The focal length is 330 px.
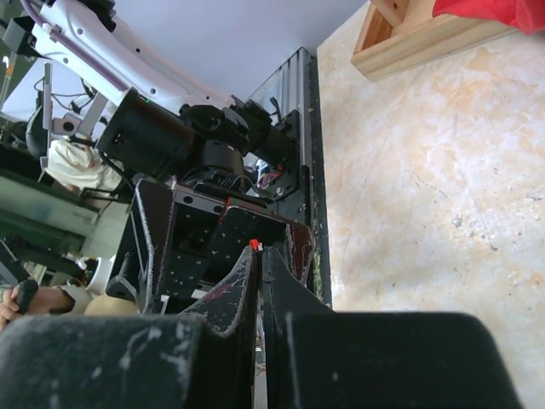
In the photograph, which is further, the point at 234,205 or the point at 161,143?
the point at 161,143

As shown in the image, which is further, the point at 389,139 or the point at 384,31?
the point at 384,31

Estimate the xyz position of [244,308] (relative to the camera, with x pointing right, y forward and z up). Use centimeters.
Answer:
(-0.7, 8.0, -2.4)

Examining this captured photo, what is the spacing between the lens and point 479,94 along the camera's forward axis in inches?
14.45

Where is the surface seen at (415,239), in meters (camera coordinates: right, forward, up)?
(0.154, 0.356, -0.034)

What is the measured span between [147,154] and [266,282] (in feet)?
0.657

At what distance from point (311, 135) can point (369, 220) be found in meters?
0.247

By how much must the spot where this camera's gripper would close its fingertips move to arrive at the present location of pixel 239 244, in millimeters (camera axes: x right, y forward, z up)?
(-18, 78, -5)

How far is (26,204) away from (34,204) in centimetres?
8.4

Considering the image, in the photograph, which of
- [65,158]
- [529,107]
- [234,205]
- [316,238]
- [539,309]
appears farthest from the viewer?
[65,158]

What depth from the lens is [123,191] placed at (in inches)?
125.32

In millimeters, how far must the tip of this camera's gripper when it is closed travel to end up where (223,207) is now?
76

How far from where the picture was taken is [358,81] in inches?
21.71

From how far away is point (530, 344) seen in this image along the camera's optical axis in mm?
248

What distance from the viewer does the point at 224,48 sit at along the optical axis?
78.3 cm

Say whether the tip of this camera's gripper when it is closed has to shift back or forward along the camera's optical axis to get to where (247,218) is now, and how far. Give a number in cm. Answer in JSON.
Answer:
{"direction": "forward", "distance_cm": 6.5}

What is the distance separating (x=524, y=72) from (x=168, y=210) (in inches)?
14.90

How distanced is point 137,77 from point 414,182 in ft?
1.070

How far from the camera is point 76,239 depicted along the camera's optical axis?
475.0 centimetres

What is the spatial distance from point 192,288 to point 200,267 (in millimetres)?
23

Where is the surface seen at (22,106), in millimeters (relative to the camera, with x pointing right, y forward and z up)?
(-2453, 3238, 985)

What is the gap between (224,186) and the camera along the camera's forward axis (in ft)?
0.845

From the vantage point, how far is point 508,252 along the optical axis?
28.3cm

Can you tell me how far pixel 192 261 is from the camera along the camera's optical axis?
23.1 centimetres

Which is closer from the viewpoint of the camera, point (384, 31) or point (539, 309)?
point (539, 309)

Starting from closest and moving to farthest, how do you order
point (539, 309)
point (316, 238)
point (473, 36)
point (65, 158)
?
point (539, 309)
point (473, 36)
point (316, 238)
point (65, 158)

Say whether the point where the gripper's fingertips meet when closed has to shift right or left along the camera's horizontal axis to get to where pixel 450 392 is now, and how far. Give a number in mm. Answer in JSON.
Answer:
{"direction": "right", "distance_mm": 20}
